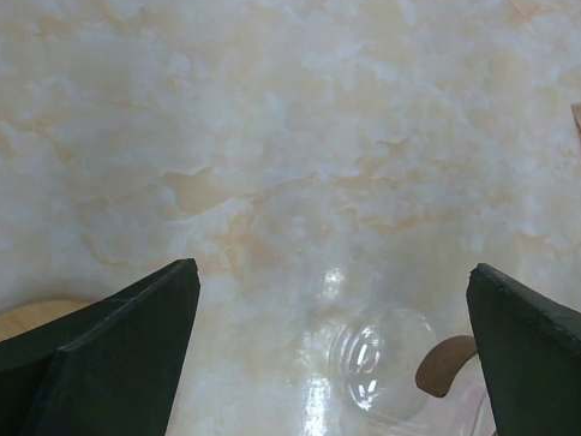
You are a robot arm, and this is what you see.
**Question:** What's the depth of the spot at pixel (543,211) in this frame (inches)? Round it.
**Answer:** 15

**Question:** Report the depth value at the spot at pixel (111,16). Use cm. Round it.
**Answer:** 29

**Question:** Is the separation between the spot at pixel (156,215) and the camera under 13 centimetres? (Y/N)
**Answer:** N

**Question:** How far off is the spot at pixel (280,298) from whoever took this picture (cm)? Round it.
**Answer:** 31

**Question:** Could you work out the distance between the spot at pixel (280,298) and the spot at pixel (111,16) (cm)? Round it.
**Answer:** 20

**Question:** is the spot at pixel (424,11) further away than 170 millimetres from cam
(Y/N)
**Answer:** Y

